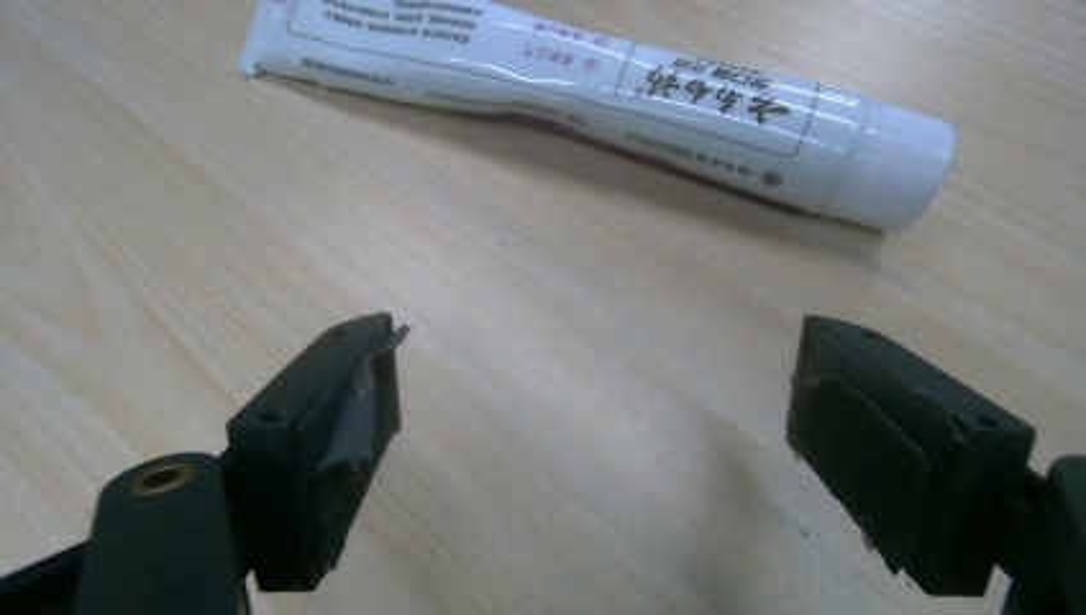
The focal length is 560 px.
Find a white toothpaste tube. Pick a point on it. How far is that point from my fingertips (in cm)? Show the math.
Where the fingertips would meet: at (585, 339), depth ~ 11.2 cm
White toothpaste tube: at (790, 139), depth ~ 12.8 cm
Forward = object depth - fingertip depth = 12.8 - 11.2 = 1.6 cm
Right of the fingertips ~ 4.8 cm
Down from the fingertips ~ -4.5 cm
Straight-line distance = sqrt(forward**2 + right**2 + down**2) = sqrt(1.6**2 + 4.8**2 + (-4.5)**2) = 6.8 cm
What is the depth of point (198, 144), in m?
0.164
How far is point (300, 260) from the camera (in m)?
0.145
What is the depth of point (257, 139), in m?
0.165
